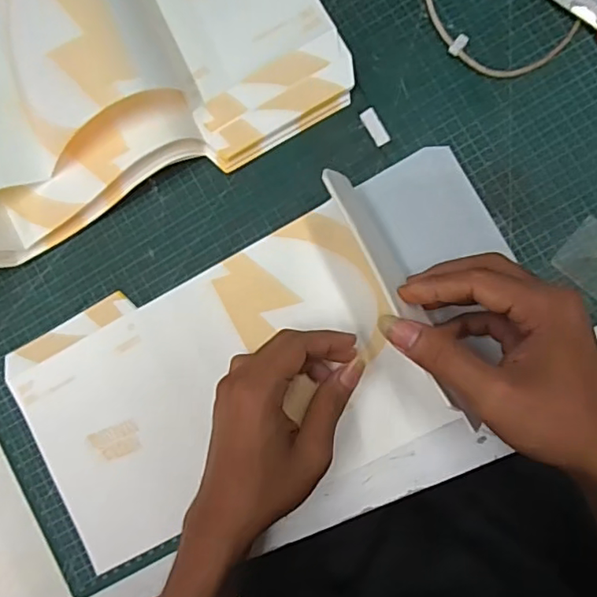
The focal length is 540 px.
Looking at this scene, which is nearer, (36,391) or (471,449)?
(471,449)

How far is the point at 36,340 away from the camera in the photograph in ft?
1.321

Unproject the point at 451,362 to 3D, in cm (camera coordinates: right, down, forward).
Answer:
(7.6, 3.3, 27.0)

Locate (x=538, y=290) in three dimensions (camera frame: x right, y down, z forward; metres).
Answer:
(0.120, -0.003, 0.273)

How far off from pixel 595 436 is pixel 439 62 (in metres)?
0.271

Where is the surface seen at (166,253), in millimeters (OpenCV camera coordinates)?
(-98, -31, 398)

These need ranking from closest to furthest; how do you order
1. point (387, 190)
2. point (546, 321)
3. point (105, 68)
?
point (546, 321) → point (105, 68) → point (387, 190)

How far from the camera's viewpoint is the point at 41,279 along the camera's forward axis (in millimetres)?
406

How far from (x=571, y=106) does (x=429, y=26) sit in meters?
0.112

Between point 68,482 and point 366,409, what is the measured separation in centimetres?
22.5

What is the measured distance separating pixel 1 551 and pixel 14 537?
1.7cm

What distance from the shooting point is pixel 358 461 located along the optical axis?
364mm

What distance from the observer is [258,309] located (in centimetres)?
38.3

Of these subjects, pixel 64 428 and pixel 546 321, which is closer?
pixel 546 321

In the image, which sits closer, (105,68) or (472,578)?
(105,68)

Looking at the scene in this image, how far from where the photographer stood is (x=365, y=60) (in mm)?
399

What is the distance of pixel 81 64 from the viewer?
0.350 metres

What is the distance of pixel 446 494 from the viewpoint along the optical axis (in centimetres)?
42.3

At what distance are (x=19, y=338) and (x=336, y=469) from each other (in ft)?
0.851

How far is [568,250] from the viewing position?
0.366 m

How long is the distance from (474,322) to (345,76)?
189 millimetres

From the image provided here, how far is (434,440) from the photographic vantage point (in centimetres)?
36.0

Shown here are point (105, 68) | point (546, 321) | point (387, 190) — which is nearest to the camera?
point (546, 321)
